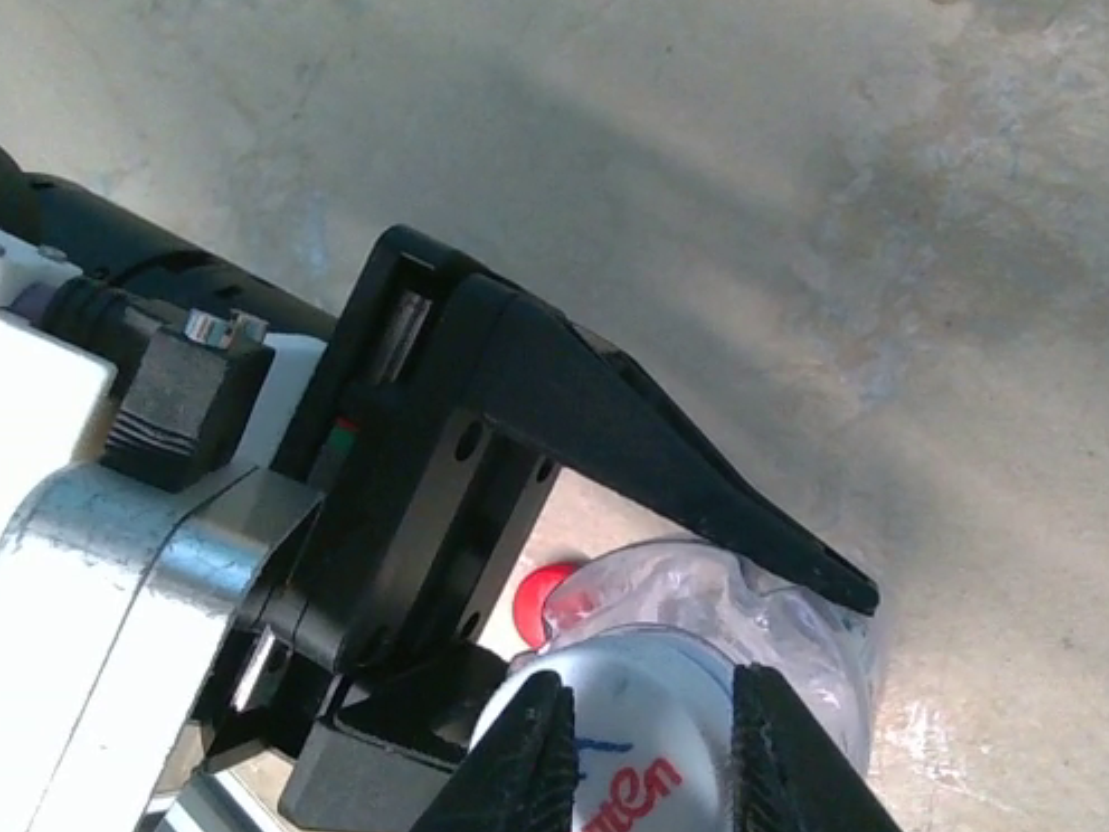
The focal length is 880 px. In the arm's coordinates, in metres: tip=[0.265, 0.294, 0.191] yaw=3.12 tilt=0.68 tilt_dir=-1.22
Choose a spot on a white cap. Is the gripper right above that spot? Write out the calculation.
White cap: at (651, 685)
Spot straight below the gripper: (657, 716)
Offset right in the image ≈ -0.001 m
Offset up in the image ≈ 0.003 m
Image right, in the arm's axes = (cos(yaw), sin(yaw)) = (cos(3.12), sin(3.12)) = (-1.000, 0.022)
Image up, in the arm's axes = (-sin(yaw), cos(yaw)) = (-0.022, -1.000)
Move = offset right · image right + offset up · image up = -0.001 · (-1.000, 0.022) + 0.003 · (-0.022, -1.000) = (0.001, -0.003) m
New position = tip + move = (0.265, 0.294) + (0.001, -0.003) = (0.266, 0.291) m
Length of the move = √(0.001² + (-0.003)²) = 0.003 m
Lined up (within 0.02 m)? 0.003 < 0.02, so yes
